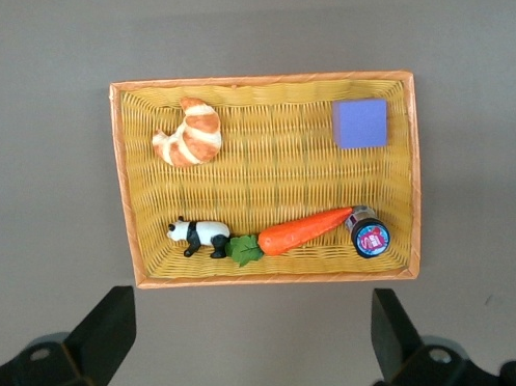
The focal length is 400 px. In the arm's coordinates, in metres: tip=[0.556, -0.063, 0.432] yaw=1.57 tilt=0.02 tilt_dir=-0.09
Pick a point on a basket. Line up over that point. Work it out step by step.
Basket: pixel (280, 170)
Going straight down, the gripper lands at: (272, 169)
Offset right in the image ≈ 0.012 m
Offset up in the image ≈ -0.001 m
Image right, in the arm's axes = (cos(yaw), sin(yaw)) = (cos(1.57), sin(1.57)) = (0.001, 1.000)
Image up, in the arm's axes = (-sin(yaw), cos(yaw)) = (-1.000, 0.001)
Move = offset right × image right + offset up × image up = 0.012 × (0.001, 1.000) + (-0.001) × (-1.000, 0.001) = (0.001, 0.012) m
Goal = tip + move = (0.556, -0.063) + (0.001, 0.012) = (0.557, -0.051) m
Distance to move = √(0.001² + 0.012²) = 0.012 m
Lined up before moving (within 0.02 m)? 0.012 < 0.02, so yes
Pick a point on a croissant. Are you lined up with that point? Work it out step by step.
Croissant: pixel (195, 142)
Going straight down, the gripper lands at: (272, 169)
Offset right in the image ≈ -0.101 m
Offset up in the image ≈ 0.045 m
Image right, in the arm's axes = (cos(yaw), sin(yaw)) = (cos(1.57), sin(1.57)) = (0.001, 1.000)
Image up, in the arm's axes = (-sin(yaw), cos(yaw)) = (-1.000, 0.001)
Move = offset right × image right + offset up × image up = -0.101 × (0.001, 1.000) + 0.045 × (-1.000, 0.001) = (-0.045, -0.101) m
Goal = tip + move = (0.556, -0.063) + (-0.045, -0.101) = (0.511, -0.164) m
Distance to move = √((-0.045)² + (-0.101)²) = 0.111 m
Lined up (within 0.02 m)? 0.111 ≥ 0.02, so no
